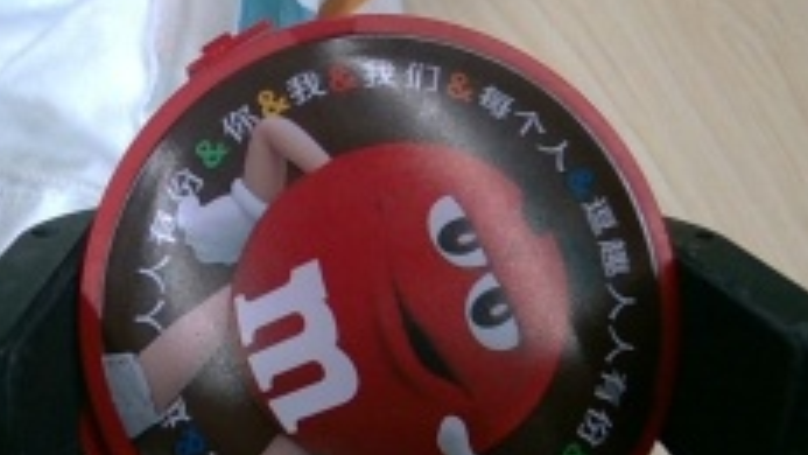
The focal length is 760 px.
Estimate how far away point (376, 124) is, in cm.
8.1
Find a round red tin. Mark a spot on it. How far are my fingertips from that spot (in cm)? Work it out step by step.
Where the fingertips would meet: at (353, 253), depth ≈ 11.2 cm
Round red tin: at (369, 316), depth ≈ 8.0 cm
Ahead = object depth − fingertip depth = 8.0 − 11.2 = -3.2 cm
Right of the fingertips ≈ -0.1 cm
Down from the fingertips ≈ 0.5 cm
Total distance = √(ahead² + right² + down²) = √((-3.2)² + (-0.1)² + 0.5²) = 3.2 cm
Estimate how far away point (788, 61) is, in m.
0.326
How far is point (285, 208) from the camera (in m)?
0.081
